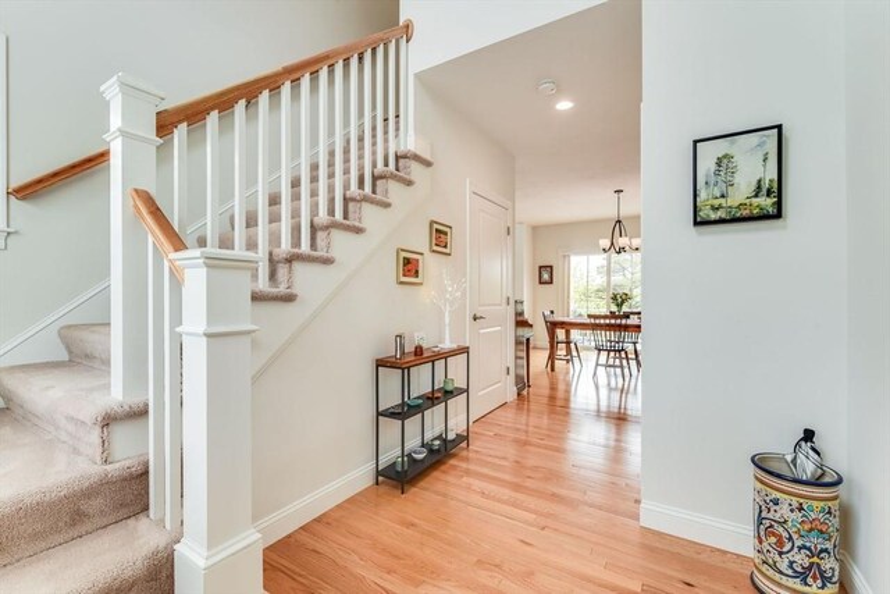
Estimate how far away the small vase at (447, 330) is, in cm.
297.1
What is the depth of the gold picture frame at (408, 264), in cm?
269.7
